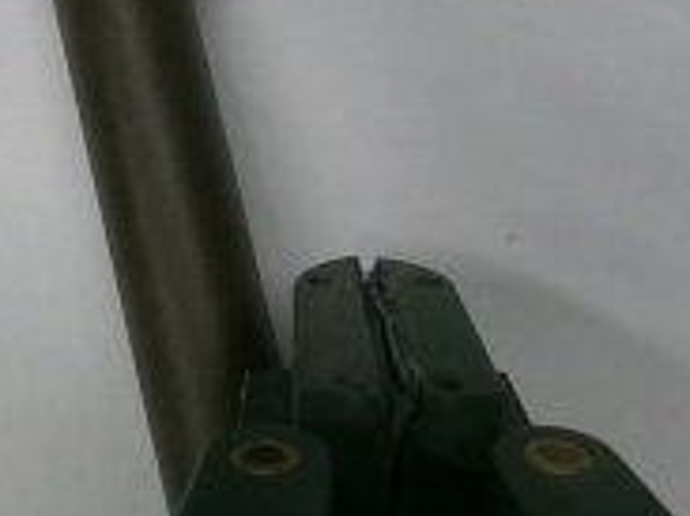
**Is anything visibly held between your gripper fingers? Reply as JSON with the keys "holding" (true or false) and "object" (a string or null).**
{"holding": false, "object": null}

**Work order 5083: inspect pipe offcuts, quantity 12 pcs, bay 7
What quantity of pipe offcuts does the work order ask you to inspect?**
12 pcs

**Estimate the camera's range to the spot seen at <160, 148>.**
108 millimeters

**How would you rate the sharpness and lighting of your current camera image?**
The image is soft and low in detail, with rather dim lighting.

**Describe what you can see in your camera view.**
A long, dark brownish cylinder, like a rod or tube, runs from the top left down behind the left side of my gripper. My dark gripper fingers are at the bottom, close together, with brassy round fittings on either side. The background is a plain pale grey or white surface with a small dark speck on it.

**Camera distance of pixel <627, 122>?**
124 millimeters

